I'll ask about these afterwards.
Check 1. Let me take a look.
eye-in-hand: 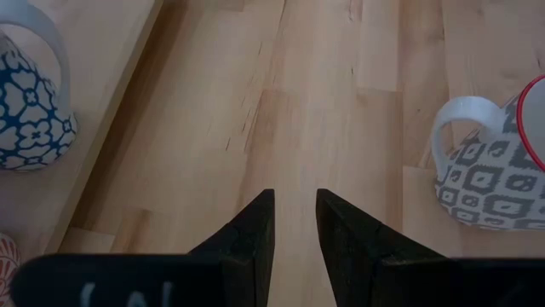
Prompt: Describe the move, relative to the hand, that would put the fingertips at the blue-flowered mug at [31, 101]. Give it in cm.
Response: 15.7 to the left, then 3.0 up, then 6.8 forward

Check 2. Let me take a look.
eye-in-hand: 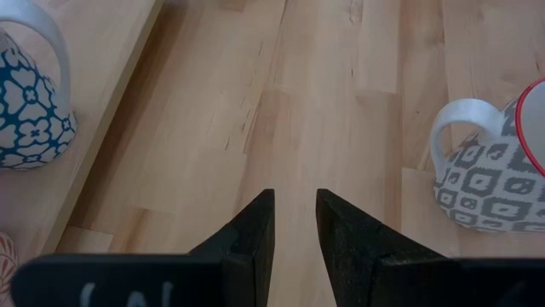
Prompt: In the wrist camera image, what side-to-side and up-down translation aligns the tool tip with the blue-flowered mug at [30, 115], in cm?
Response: 16.0 to the left, then 2.2 up

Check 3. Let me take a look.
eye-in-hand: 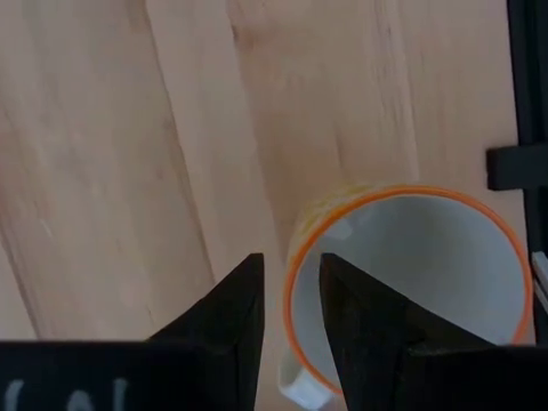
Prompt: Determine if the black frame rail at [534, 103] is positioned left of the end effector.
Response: no

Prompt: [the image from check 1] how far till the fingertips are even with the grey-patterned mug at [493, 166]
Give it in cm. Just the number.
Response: 5.1

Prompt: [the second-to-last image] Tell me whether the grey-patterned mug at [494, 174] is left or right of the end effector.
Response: right

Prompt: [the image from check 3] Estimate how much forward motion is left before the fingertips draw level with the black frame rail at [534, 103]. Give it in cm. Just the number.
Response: 12.7

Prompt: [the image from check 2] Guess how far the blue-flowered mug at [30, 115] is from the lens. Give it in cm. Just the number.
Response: 16.7

